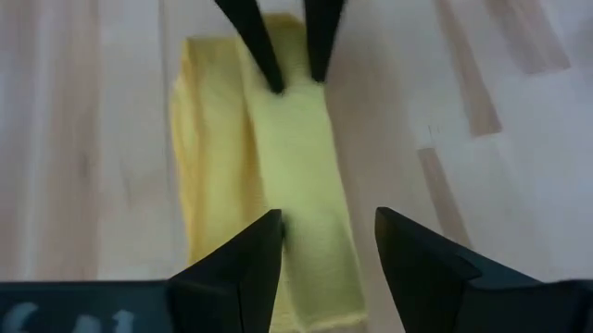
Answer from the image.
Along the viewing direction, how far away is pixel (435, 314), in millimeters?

Close to 67 millimetres.

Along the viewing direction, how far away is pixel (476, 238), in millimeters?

Close to 138 millimetres.

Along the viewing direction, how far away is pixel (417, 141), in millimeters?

Close to 153 millimetres.

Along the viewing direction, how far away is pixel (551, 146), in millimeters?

Close to 144 millimetres.

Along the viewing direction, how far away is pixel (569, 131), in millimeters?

Close to 145 millimetres.

